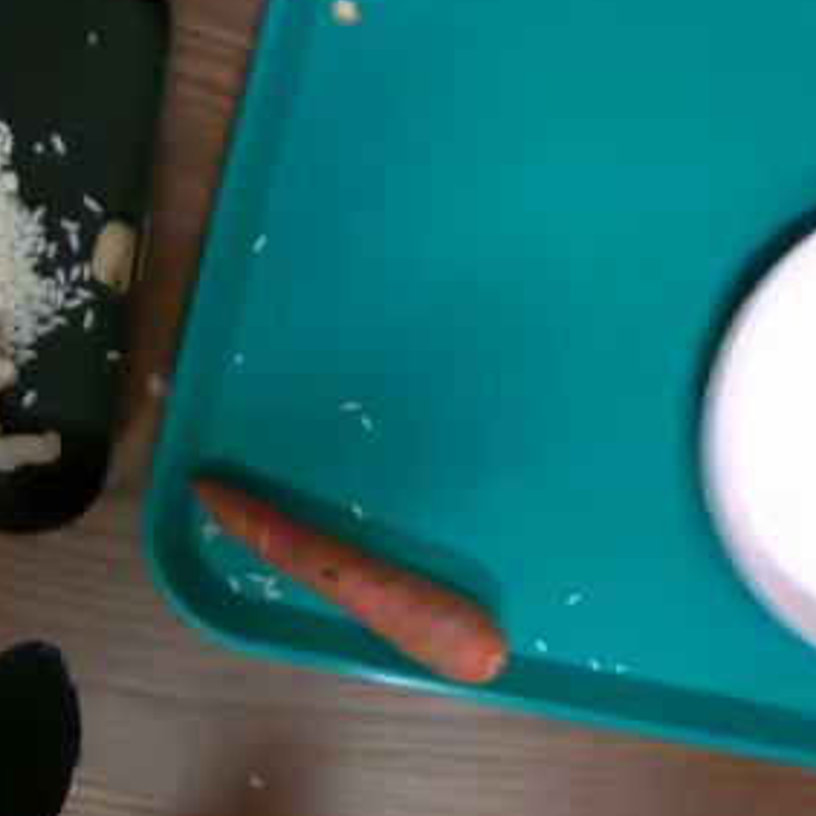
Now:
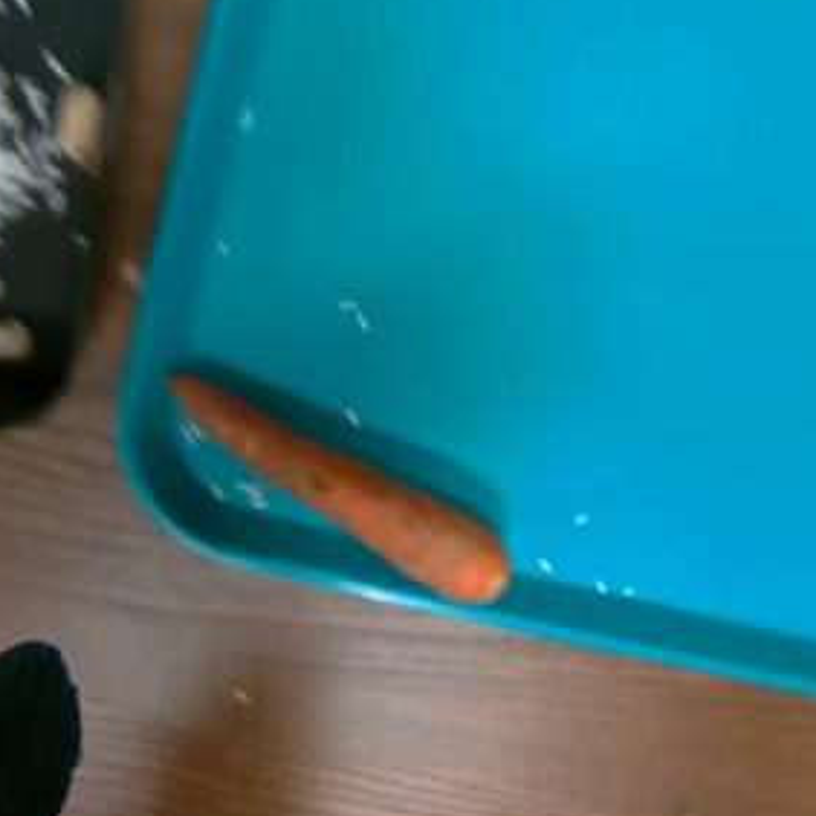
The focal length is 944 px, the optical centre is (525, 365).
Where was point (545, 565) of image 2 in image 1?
[540, 645]
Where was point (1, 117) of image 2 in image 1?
[41, 247]
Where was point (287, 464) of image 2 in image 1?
[298, 555]
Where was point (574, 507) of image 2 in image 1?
[565, 590]
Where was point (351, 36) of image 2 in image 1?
[352, 168]
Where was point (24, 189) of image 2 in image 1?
[60, 311]
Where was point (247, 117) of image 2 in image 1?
[259, 241]
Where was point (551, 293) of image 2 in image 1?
[538, 391]
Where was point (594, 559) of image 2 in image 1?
[586, 639]
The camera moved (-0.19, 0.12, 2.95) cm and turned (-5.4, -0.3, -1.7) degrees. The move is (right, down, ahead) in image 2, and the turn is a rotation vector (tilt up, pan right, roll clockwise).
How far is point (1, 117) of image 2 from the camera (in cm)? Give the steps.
Match in image 1: (41, 247)
Lens distortion: small
Without the rotation = (41, 247) rotated by (5.4, 0.3, 1.7) degrees = (44, 141)
Disparity in x = 44 - 1 = 43 px
Pixels from centre = 44 - 525 = -481 px
Depth = (focal length * move right - pixels from centre * move ahead) / disparity = (944 * (-0.19) - (-481) * 2.95) / 43 = (-179.36 - (-1418.95)) / 43 = 1239.59 / 43 = 28.8 cm
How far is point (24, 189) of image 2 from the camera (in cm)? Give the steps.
Match in image 1: (60, 311)
Lens distortion: small
Without the rotation = (60, 311) rotated by (5.4, 0.3, 1.7) degrees = (64, 207)
Disparity in x = 64 - 24 = 40 px
Pixels from centre = 64 - 525 = -461 px
Depth = (focal length * move right - pixels from centre * move ahead) / disparity = (944 * (-0.19) - (-461) * 2.95) / 40 = (-179.36 - (-1359.95)) / 40 = 1180.59 / 40 = 29.5 cm
